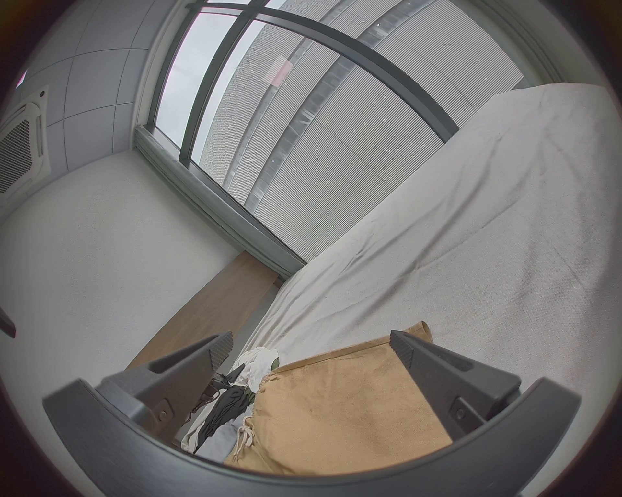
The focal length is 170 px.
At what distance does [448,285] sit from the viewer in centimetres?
20.9

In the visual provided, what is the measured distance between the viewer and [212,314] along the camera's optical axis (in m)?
0.995

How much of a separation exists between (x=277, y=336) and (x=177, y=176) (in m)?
1.602

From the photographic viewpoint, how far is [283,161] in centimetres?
109.1

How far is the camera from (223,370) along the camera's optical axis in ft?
2.729

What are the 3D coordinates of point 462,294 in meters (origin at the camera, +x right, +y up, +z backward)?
(0.211, -0.063, -0.178)

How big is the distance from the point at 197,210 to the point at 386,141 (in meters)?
1.635

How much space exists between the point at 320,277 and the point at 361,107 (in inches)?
38.81

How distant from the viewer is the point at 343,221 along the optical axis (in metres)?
1.152

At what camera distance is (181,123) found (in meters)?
1.179

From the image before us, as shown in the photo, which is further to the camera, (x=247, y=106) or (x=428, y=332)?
(x=247, y=106)

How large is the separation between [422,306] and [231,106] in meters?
1.610

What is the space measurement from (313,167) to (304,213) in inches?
13.40

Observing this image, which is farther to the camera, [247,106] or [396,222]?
[247,106]

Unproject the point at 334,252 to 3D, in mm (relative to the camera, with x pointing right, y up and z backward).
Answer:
(131, -16, -919)

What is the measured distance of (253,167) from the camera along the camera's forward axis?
46.84 inches

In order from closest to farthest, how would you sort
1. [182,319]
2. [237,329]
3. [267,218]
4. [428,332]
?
[428,332], [182,319], [237,329], [267,218]

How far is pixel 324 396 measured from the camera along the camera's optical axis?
24.2cm

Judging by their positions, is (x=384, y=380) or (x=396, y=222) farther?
(x=396, y=222)

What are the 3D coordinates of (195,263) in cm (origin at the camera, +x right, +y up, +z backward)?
(-92.3, -11.4, -118.3)

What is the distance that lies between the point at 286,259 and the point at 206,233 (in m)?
0.801

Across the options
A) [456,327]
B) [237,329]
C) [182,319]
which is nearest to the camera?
[456,327]

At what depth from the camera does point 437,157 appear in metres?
0.577
